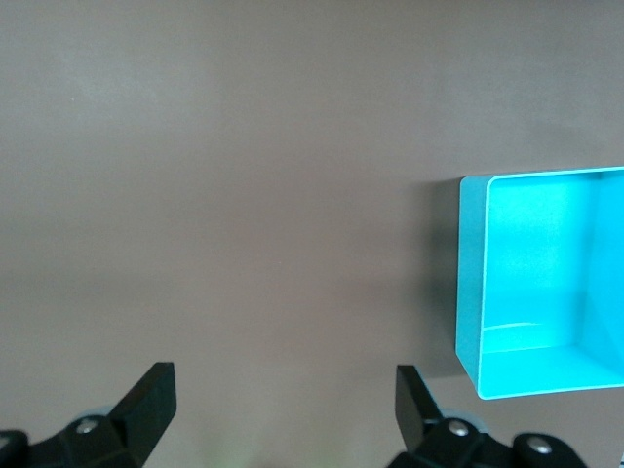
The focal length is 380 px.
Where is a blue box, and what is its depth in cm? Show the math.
Location: (540, 275)
Edges: (540, 173), (540, 393)
Apparent size = 393 - 173 = 220 px
True size ≈ 32.4 cm
Distance = focal length * true size / apparent size = 380 * 32.4 / 220 = 56.0 cm
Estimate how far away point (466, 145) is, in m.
0.552
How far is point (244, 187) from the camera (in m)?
0.551
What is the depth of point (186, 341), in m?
0.605
